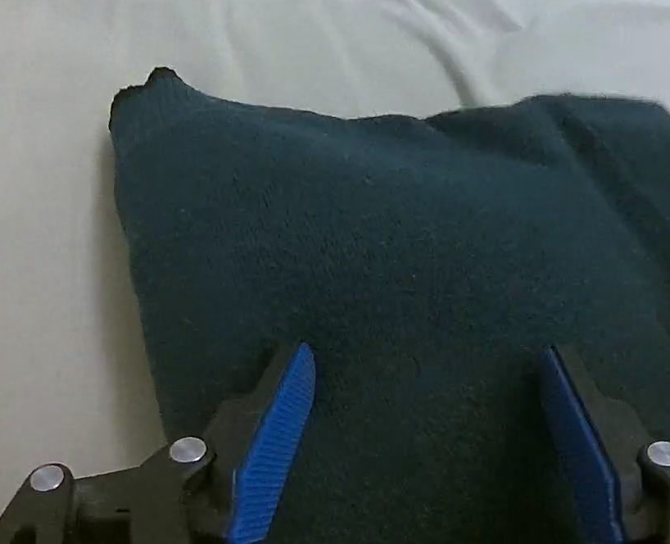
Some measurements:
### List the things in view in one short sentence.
A dark green piece of cloth lies on a wrinkled whitish sheet, with two gripper fingers in front of it.

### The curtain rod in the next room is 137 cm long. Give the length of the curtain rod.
137 cm

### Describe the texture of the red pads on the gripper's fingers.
The pads on the gripper's fingers are blue, not red, and they look finely ridged.

### Is the dark green garment seen at column 409, row 270 nearer than 30 centimeters to the camera or not? Return a boolean.
True

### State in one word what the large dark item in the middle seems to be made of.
Fabric

### How far are the dark green garment seen at column 409, row 270 and the point at column 523, row 12 from each other? Use a full sentence.
The distance separating the dark green garment seen at column 409, row 270 and the point at column 523, row 12 is roughly 24.6 centimeters.

